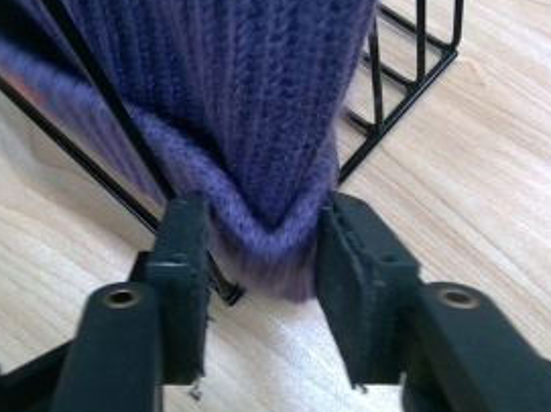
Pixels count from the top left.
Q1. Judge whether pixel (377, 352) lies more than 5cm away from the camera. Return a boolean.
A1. true

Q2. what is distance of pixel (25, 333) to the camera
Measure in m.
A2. 0.146m

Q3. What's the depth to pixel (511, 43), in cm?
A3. 22.4cm

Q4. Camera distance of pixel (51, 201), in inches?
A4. 6.5in

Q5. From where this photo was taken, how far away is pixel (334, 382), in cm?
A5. 15.4cm

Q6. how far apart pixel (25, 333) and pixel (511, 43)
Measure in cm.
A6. 24.8cm

